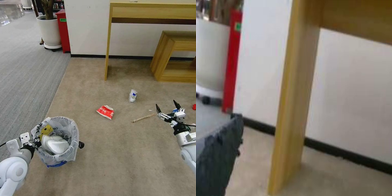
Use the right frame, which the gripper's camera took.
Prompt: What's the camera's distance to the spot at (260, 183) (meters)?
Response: 1.066

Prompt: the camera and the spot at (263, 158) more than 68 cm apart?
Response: yes

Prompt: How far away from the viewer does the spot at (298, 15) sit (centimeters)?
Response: 91.7

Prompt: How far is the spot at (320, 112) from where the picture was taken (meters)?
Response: 1.572

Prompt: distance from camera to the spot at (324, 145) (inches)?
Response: 61.7

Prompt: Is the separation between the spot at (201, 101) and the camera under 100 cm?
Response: no

